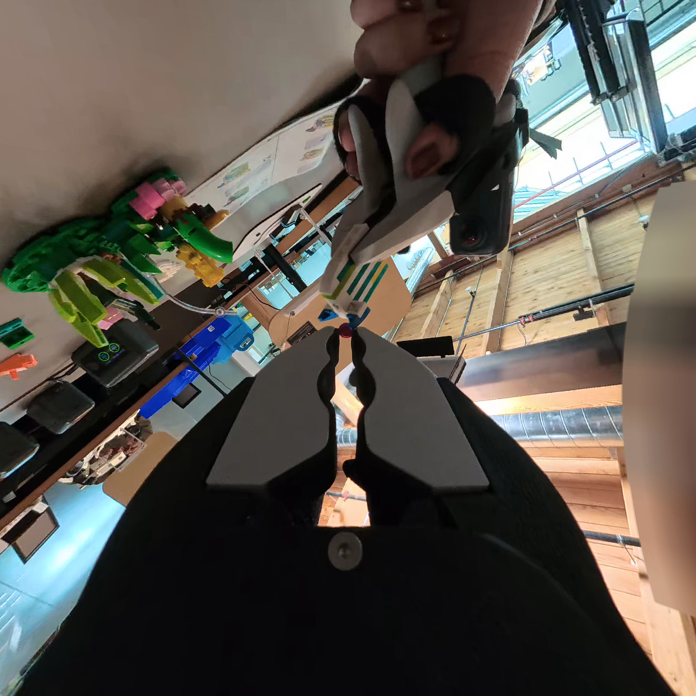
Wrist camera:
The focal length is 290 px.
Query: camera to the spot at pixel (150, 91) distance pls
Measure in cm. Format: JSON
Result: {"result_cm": 12}
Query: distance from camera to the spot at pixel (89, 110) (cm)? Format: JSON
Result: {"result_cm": 11}
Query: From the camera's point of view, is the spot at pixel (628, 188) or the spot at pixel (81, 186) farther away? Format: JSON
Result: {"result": "spot at pixel (628, 188)"}
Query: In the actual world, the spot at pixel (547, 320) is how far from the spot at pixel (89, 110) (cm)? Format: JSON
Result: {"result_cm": 455}
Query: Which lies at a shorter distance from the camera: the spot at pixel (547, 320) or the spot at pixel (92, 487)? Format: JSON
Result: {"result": "spot at pixel (92, 487)"}
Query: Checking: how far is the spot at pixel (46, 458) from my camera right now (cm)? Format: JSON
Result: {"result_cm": 123}
